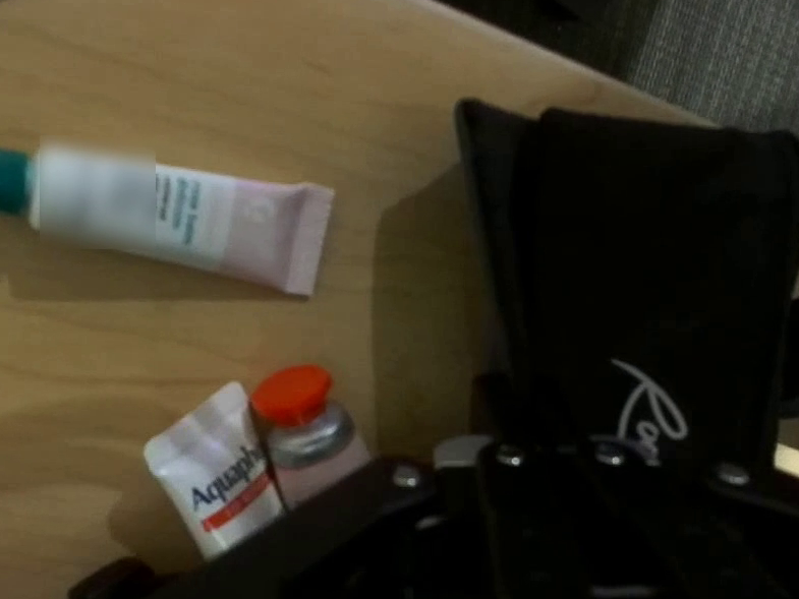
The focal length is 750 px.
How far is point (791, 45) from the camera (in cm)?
115.6
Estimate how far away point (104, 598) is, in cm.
15.8
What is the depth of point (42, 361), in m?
0.151
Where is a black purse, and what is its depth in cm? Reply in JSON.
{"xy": [658, 230], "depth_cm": 16.5}
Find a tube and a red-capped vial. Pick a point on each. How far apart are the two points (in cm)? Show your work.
Tube: pixel (190, 217), depth: about 14.6 cm
Red-capped vial: pixel (311, 434), depth: about 16.2 cm
Difference across the image: about 4.9 cm
Depth difference = 16.2 - 14.6 = 1.6 cm
Straight-line distance = sqrt(difference across the image^2 + depth difference^2) = sqrt(4.9^2 + 1.6^2) = 5.2 cm
